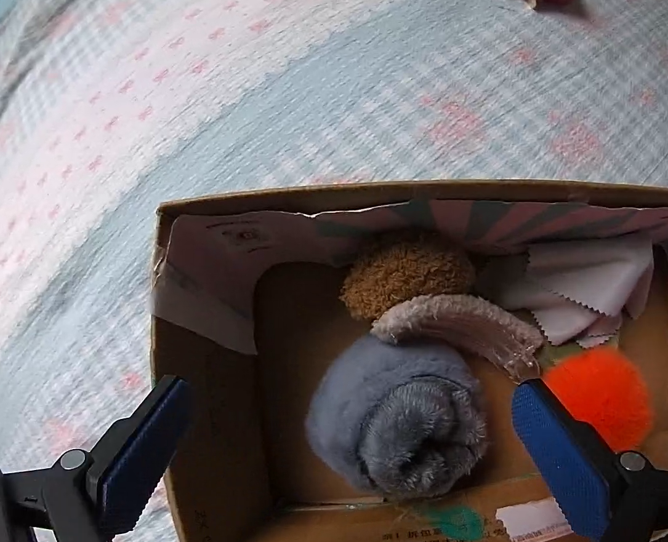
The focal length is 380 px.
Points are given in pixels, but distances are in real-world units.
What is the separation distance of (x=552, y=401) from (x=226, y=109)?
0.27 meters

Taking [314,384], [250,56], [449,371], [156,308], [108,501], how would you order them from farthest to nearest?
[250,56] > [314,384] > [449,371] > [156,308] > [108,501]

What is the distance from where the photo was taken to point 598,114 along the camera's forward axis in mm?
226

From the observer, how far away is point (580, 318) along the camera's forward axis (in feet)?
0.59

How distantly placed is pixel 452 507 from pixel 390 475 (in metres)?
0.06

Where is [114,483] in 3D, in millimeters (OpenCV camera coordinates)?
(-49, 46, 63)

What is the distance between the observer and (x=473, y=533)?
143 mm

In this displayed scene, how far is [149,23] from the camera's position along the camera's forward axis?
0.937 feet

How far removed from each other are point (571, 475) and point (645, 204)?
134mm

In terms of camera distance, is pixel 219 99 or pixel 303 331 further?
pixel 219 99

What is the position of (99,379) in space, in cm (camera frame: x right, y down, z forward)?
(-18.2, 8.2, 24.4)

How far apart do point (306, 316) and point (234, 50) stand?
22.2cm

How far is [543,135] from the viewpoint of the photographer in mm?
231

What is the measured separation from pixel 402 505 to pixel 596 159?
26.9 centimetres

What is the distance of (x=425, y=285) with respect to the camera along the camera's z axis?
0.17 metres

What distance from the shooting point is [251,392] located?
20.7 centimetres

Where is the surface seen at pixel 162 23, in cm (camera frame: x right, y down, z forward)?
(-16.9, -23.9, 28.3)

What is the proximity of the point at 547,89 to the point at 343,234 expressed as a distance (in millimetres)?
210

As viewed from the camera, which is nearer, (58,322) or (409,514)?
(409,514)

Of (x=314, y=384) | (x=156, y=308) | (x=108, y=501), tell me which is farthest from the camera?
(x=314, y=384)

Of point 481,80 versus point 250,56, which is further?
point 250,56

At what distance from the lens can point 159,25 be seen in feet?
0.93

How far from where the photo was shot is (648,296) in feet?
0.64
